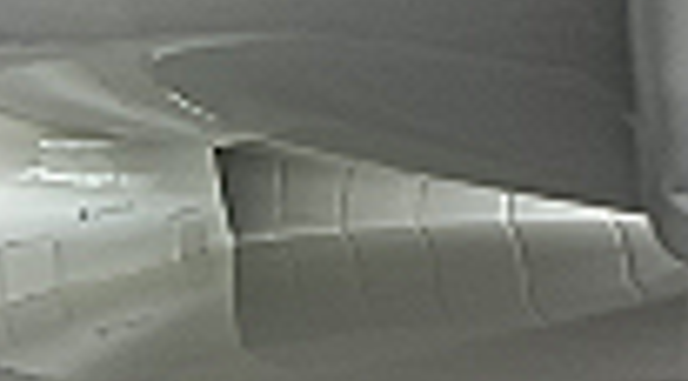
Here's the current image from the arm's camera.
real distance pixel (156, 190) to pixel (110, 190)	0.042 m.
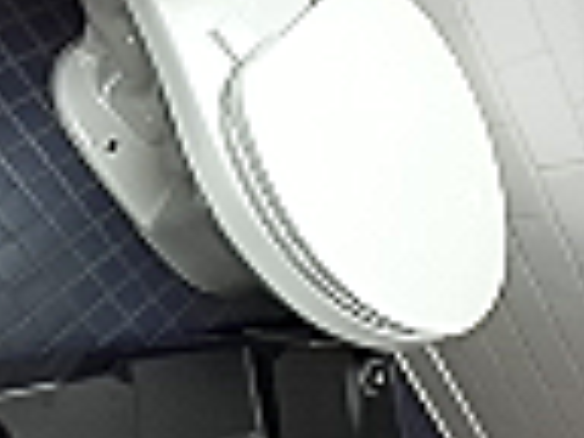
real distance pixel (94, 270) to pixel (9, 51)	0.350 m.
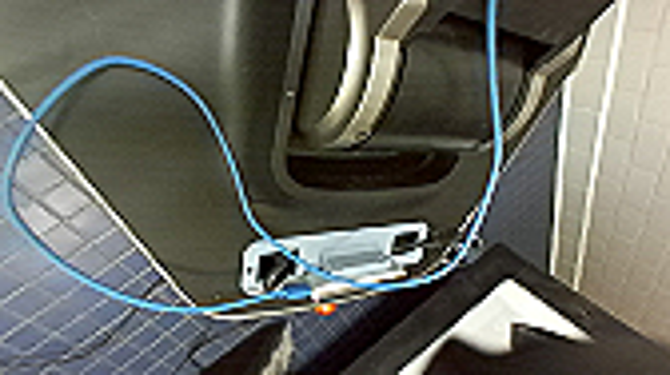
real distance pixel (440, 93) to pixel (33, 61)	0.237 m.
